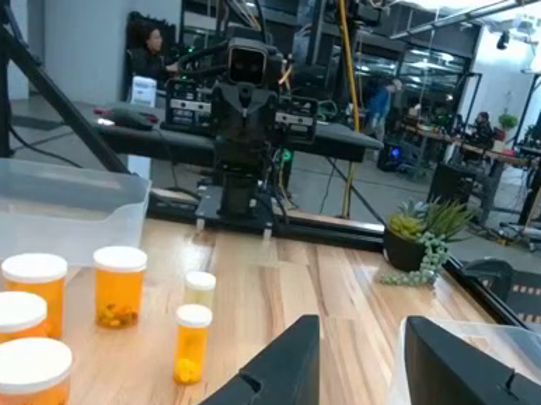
- To grab the white cap seen at <24, 366>, do I steer left or right?
- left
- Project the fingertip-to-white cap seen at <24, 366> vector onto the approach axis: how long is it?
- about 120mm
- Robot, how far up or down in your own frame do you need to shift to line up with the white cap seen at <24, 366>?
- down: 92mm
